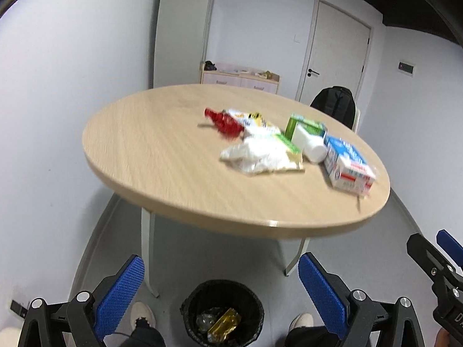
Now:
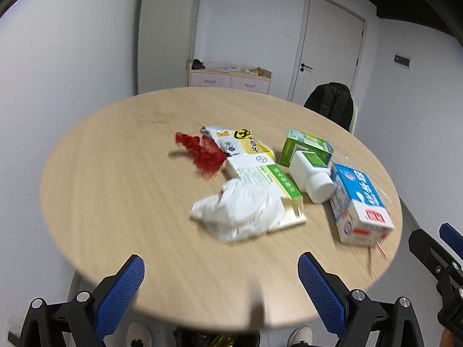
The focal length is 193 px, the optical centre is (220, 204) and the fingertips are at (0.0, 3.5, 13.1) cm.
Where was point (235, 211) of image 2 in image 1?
[254, 150]
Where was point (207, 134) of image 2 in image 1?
[228, 114]
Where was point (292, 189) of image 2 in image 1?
[293, 147]
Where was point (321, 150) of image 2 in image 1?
[317, 128]
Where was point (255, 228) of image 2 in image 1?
[268, 163]
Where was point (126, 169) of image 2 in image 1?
[164, 131]
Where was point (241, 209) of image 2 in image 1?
[258, 150]
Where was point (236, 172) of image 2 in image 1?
[252, 135]
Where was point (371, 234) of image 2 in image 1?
[357, 181]
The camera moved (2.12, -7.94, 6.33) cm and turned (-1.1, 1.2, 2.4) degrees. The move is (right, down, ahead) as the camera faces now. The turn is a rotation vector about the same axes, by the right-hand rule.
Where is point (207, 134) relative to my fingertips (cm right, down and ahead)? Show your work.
Match in image 1: (228, 114)
Lens distortion: too large to triangulate
Depth by eye ≈ 32.8 cm
Right of the camera ≈ -2.3 cm
Down from the camera ≈ -12.5 cm
From the fingertips = (right, down, depth) - fingertips = (-2.3, -12.5, 32.8) - (0.0, 3.5, 13.1) = (-2.3, -16.0, 19.7) cm
If I closed now, would that point be between the fingertips? no
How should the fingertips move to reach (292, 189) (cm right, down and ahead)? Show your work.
Match in image 1: (293, 147)
Lens distortion: too large to triangulate
Depth by eye ≈ 21.1 cm
Right of the camera ≈ 8.2 cm
Down from the camera ≈ -1.7 cm
From the fingertips = (right, down, depth) - fingertips = (8.2, -1.7, 21.1) - (0.0, 3.5, 13.1) = (8.2, -5.2, 8.0) cm
If I closed now, would that point be between the fingertips? no
